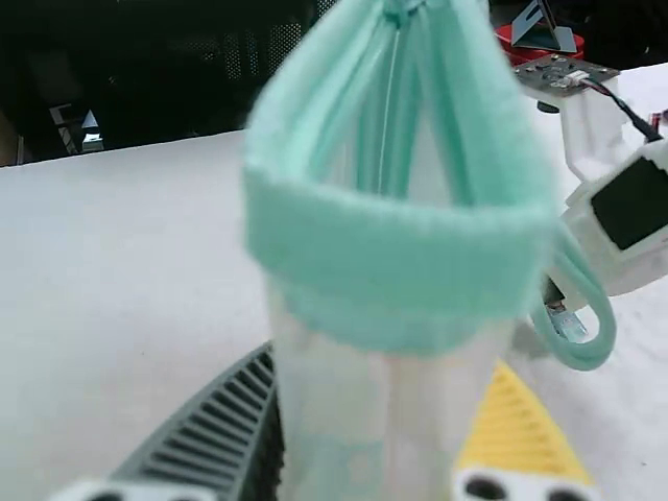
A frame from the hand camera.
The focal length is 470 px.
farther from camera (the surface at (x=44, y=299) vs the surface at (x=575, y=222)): The surface at (x=44, y=299)
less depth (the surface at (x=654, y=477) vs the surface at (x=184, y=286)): The surface at (x=654, y=477)
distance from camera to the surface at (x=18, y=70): 1.219 meters
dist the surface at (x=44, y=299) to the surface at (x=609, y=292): 0.337 meters
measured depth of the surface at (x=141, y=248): 0.355 meters
